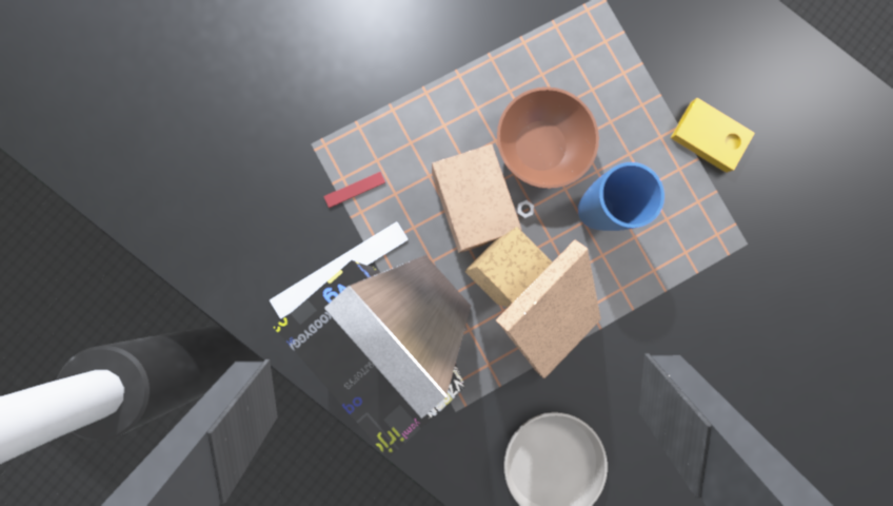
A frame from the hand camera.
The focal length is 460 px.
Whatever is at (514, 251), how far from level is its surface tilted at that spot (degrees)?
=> 0°
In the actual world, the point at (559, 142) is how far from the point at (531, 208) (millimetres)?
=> 79 millimeters
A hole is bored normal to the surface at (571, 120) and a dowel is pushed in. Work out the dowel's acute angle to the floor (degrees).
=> 40°
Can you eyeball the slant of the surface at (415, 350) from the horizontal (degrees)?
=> 79°
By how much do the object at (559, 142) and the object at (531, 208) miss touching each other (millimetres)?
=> 20 millimeters
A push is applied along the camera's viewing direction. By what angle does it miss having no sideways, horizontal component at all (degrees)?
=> 5°
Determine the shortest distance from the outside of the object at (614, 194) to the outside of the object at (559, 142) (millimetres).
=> 13 millimeters
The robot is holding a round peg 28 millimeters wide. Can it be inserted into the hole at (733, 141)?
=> No
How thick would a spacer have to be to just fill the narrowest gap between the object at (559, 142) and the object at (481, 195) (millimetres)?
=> 6 millimeters
